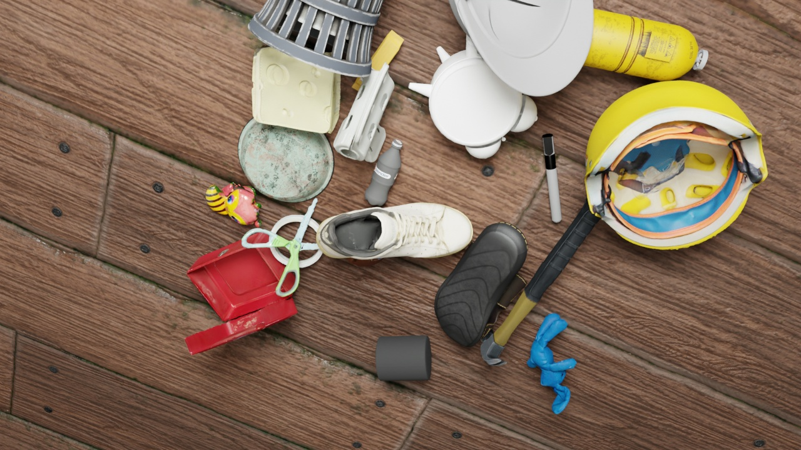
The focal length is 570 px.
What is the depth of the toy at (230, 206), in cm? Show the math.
Opposite edges: (205, 195), (260, 208)
True size across the view ≈ 9.2 cm
Apparent size = sqrt((260 - 205)^2 + (208 - 195)^2) = 57 px
Distance from the camera = focal length * true size / apparent size = 570 * 9.2 / 57 = 92.0 cm
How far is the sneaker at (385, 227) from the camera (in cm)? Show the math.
Opposite edges: (316, 233), (473, 229)
True size across the view ≈ 23.3 cm
Apparent size = sqrt((473 - 316)^2 + (233 - 229)^2) = 157 px
Distance from the camera = focal length * true size / apparent size = 570 * 23.3 / 157 = 84.6 cm
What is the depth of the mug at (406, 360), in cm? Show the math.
Opposite edges: (375, 358), (431, 358)
True size across the view ≈ 10.2 cm
Apparent size = 431 - 375 = 56 px
Distance from the camera = focal length * true size / apparent size = 570 * 10.2 / 56 = 103.8 cm
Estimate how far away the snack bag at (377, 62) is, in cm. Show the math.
Opposite edges: (397, 33), (358, 90)
True size across the view ≈ 9.8 cm
Apparent size = sqrt((397 - 358)^2 + (90 - 33)^2) = 69 px
Distance from the camera = focal length * true size / apparent size = 570 * 9.8 / 69 = 81.0 cm
